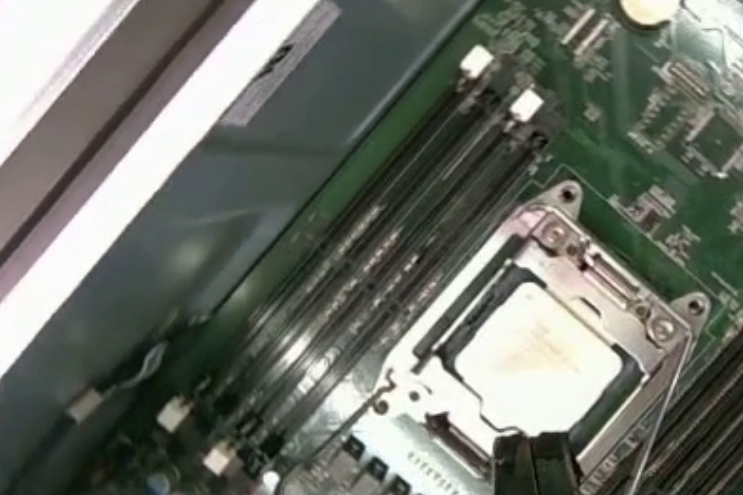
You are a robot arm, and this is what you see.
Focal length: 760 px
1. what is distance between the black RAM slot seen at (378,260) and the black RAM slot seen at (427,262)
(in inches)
0.6
